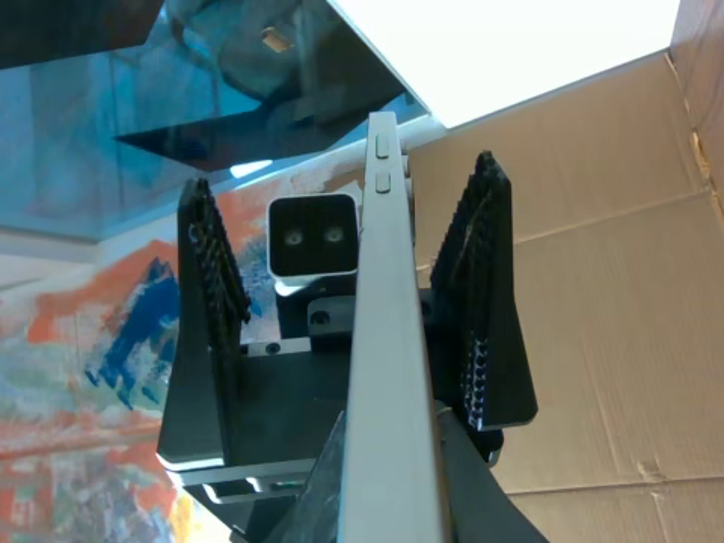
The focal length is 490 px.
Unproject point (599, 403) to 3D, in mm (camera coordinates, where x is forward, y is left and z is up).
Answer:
(698, -347, -192)

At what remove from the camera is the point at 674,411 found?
653mm

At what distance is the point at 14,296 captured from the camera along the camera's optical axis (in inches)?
51.72

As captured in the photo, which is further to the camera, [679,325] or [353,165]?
[353,165]

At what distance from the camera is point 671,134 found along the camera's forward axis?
2.237 feet

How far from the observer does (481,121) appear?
0.81 metres

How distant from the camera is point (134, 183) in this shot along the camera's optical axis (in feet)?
3.12

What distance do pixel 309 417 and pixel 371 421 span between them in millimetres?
90

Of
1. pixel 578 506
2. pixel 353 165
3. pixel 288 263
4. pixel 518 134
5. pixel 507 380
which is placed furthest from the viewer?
pixel 353 165

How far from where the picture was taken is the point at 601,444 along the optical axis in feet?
2.27

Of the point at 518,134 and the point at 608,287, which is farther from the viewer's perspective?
the point at 518,134

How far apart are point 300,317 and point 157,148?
0.73 m

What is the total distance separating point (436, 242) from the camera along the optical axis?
2.704 feet

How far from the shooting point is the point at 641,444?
2.194ft

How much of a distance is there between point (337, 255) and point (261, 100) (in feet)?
2.02

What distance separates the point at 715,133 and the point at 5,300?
1595 mm

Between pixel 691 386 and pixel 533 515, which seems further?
pixel 533 515

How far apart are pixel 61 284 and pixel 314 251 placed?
1.25 metres

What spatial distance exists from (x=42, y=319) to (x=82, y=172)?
0.57 m

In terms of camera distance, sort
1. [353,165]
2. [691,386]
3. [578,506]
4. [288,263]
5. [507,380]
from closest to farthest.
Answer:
[507,380] < [288,263] < [691,386] < [578,506] < [353,165]

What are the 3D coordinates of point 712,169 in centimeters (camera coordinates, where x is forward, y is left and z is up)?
(63.6, -47.4, 13.8)

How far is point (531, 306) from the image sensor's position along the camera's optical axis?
2.464ft

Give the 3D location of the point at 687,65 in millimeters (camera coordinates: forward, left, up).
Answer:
(617, -427, 270)
